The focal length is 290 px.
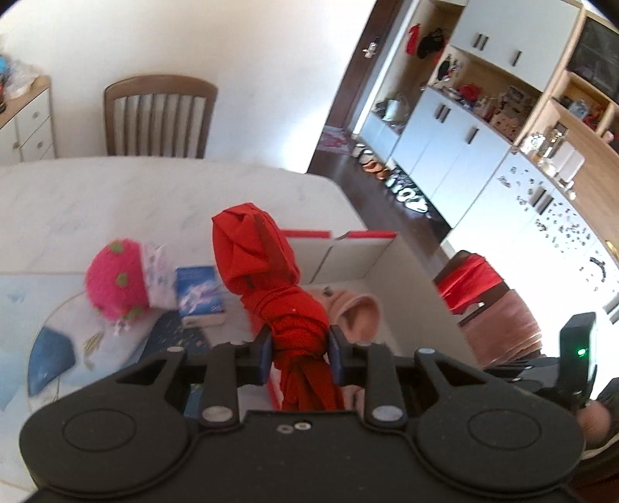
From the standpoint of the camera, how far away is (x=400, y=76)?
7.855ft

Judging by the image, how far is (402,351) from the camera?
381 mm

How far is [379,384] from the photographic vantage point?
2.89 inches

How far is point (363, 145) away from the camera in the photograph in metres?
2.618

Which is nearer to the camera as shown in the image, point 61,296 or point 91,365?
point 91,365

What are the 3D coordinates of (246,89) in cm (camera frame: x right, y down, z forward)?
(-23.5, -72.0, 102.0)

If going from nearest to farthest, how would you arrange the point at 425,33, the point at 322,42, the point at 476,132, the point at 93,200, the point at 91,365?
the point at 91,365
the point at 93,200
the point at 322,42
the point at 476,132
the point at 425,33

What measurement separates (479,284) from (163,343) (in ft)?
2.088

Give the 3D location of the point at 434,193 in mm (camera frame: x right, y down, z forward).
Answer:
(1039, -561, 2076)

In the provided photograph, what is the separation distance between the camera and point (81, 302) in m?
0.283

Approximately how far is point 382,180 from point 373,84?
109.2 centimetres

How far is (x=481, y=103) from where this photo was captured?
5.820 ft

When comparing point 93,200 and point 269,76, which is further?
point 269,76

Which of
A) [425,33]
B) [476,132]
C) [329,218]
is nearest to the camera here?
[329,218]

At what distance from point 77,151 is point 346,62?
49.24 inches

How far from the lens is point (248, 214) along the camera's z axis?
154 millimetres

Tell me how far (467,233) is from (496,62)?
1326mm

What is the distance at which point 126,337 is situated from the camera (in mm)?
282

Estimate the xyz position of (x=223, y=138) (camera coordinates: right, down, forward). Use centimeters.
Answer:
(-35.6, -56.1, 116.4)

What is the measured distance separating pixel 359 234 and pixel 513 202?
169.0 centimetres

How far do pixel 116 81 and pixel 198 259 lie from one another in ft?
3.271

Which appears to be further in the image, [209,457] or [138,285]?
[138,285]

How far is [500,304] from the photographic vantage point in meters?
0.533
